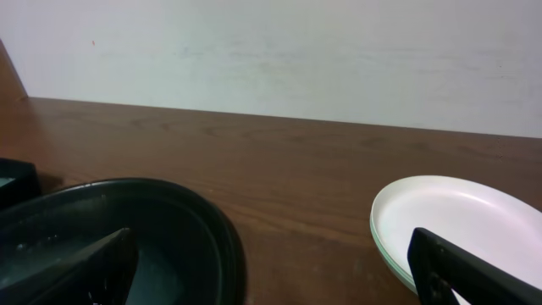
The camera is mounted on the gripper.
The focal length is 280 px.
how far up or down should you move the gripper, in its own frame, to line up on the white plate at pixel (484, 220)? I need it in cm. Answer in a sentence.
Move 13.0 cm down.
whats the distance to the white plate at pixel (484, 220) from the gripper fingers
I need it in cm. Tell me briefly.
About 33.2 cm.
